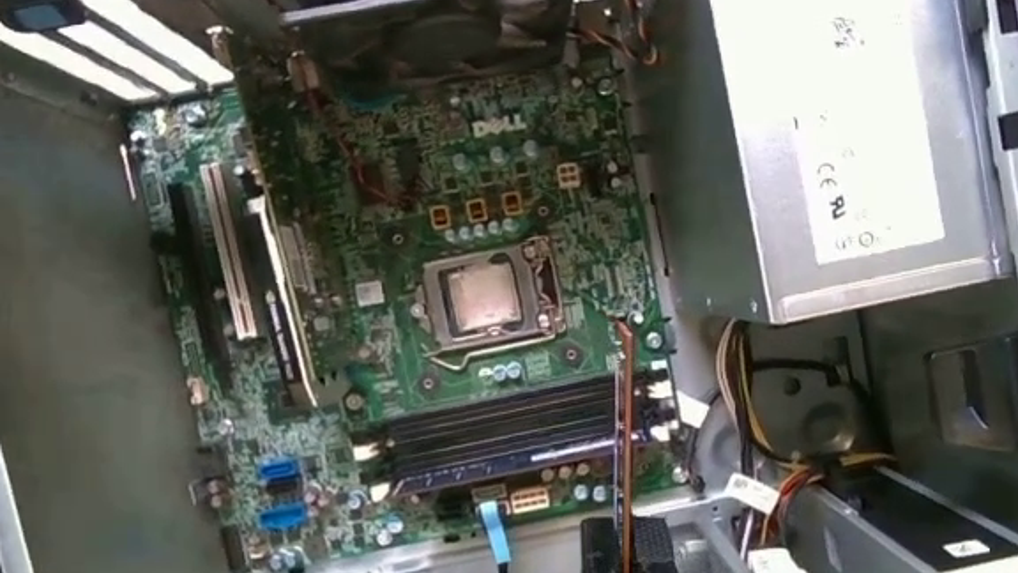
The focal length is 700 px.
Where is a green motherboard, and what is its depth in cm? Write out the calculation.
Location: (453, 252)
Opposite edges: (176, 329), (646, 239)
Span in pixels = √((646 − 176)² + (329 − 239)²) = 479 px
True span ≈ 24.5 cm
Distance from the camera = focal length × true span ÷ span in pixels = 700 × 24.5 ÷ 479 = 35.8 cm
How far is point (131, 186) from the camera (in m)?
0.345
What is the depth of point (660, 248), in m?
0.368
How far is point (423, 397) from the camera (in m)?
0.362
